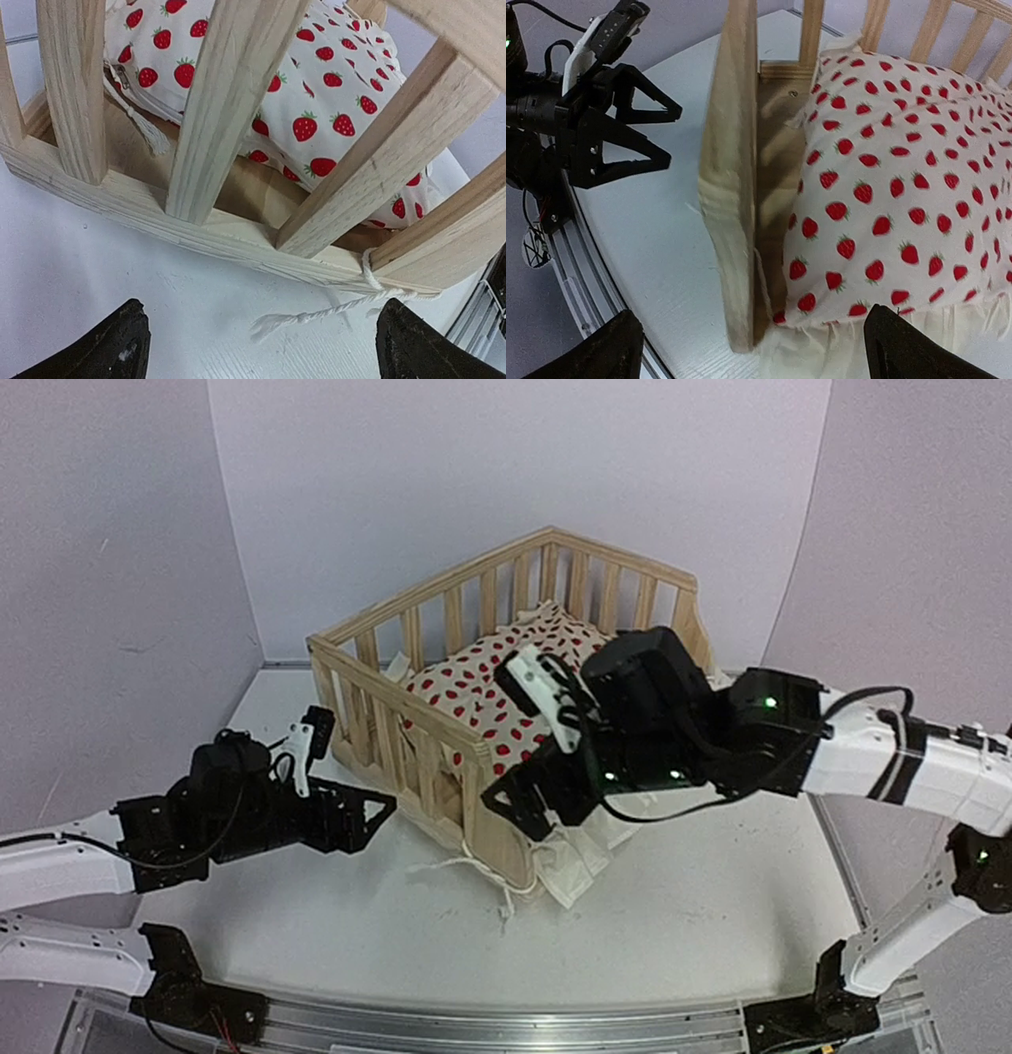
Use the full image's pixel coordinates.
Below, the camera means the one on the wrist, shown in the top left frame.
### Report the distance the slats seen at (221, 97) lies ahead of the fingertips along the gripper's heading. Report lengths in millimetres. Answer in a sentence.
Measured along the approach axis, the fingertips are short of the slats seen at (221, 97) by 42 millimetres.

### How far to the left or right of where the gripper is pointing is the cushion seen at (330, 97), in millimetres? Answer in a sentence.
Compared with the fingertips, the cushion seen at (330, 97) sits off to the side by 48 millimetres to the right.

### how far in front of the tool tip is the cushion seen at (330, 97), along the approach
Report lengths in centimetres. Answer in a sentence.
The fingertips would come level with the cushion seen at (330, 97) after a forward move of 14.9 centimetres.

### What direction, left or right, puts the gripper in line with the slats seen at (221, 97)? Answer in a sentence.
Relative to the gripper, the slats seen at (221, 97) is on the left.

